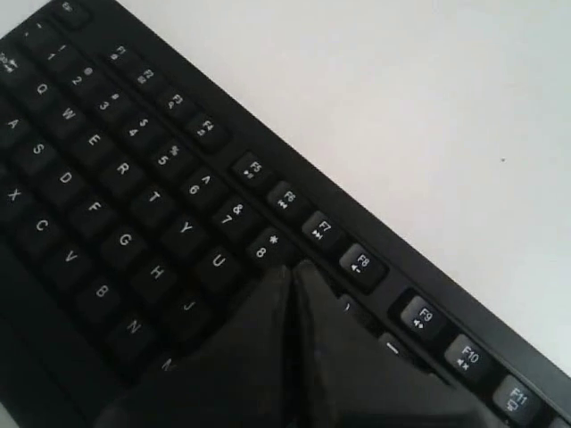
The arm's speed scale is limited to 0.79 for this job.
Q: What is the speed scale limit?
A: The speed scale limit is 0.79.
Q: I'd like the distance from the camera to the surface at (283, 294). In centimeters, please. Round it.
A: 10 centimeters
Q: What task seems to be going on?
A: The gripper seems to be positioned over the keyboard, possibly to press a key.
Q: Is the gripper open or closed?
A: The dark fingers at the bottom look closed, with only a thin line between them.
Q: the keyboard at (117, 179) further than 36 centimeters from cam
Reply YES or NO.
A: NO
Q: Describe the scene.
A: A black keyboard with white lettering lies diagonally across a plain white surface. Dark gripper fingers reach in from the bottom edge, over some of the keys. The upper right of the view is mostly empty.
